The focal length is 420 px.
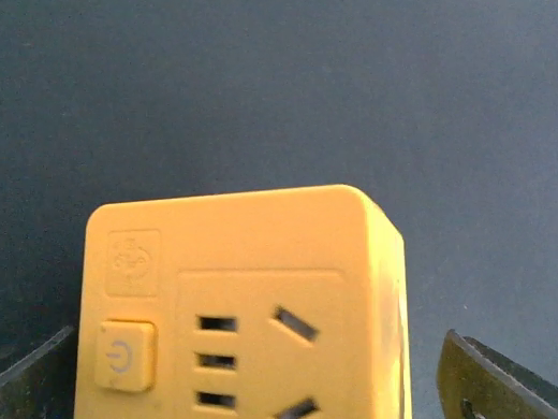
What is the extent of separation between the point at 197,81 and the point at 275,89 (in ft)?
0.109

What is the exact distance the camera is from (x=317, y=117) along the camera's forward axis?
0.577 ft

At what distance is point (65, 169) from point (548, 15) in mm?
392

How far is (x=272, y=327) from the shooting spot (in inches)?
2.69

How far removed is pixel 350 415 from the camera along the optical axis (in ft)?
0.205

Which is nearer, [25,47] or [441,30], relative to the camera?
[25,47]

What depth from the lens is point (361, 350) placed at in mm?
64

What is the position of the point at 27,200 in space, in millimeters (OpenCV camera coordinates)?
(-66, -2, 107)

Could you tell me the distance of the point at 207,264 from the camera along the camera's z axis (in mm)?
73

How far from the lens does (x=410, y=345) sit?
19.2 centimetres

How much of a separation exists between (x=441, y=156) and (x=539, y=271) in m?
0.119

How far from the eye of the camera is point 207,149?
0.468ft

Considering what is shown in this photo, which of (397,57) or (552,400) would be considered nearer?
(552,400)

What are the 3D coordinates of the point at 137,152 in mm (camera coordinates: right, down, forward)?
(-43, -18, 127)

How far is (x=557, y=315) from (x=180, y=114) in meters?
0.283

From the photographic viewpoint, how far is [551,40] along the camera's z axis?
0.346m

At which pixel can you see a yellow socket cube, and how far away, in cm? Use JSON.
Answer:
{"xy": [237, 274], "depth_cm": 7.1}

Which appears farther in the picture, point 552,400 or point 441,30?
point 441,30
